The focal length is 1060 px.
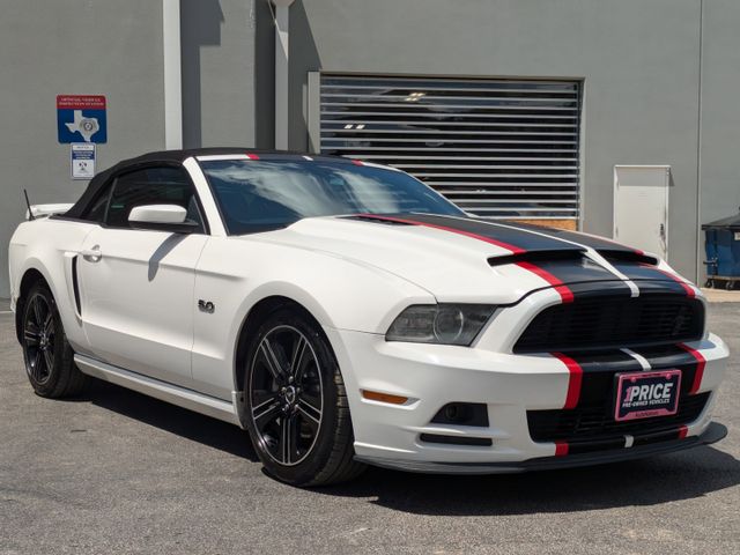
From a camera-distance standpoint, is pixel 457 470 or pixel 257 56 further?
pixel 257 56

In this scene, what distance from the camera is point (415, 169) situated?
50.2ft

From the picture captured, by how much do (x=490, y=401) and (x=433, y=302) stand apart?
0.41 meters

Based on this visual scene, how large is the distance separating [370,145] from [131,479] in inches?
437

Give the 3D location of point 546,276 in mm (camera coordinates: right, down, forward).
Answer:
(662, -2, 3975)

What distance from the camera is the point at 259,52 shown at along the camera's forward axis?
525 inches

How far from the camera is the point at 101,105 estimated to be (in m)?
12.5

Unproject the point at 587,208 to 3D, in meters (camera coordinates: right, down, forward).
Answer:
(3.19, -1.01, 15.48)

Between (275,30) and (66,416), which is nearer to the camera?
(66,416)

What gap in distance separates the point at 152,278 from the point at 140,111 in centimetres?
782

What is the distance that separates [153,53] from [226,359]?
28.5 feet

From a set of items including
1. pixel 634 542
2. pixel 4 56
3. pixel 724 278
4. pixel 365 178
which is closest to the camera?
pixel 634 542

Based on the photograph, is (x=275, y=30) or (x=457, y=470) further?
(x=275, y=30)

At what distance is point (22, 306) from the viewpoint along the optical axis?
6.61m

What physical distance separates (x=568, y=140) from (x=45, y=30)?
7460mm

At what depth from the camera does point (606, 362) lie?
394cm

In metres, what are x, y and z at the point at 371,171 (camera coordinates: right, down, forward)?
(0.01, -0.58, 5.79)

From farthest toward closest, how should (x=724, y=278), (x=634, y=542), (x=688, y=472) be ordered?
(x=724, y=278)
(x=688, y=472)
(x=634, y=542)

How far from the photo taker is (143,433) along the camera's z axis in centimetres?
543

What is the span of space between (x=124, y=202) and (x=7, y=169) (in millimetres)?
7279

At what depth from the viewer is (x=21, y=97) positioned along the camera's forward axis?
1252 cm

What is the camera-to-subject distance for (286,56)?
14.0 meters

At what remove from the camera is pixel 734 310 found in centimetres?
1235
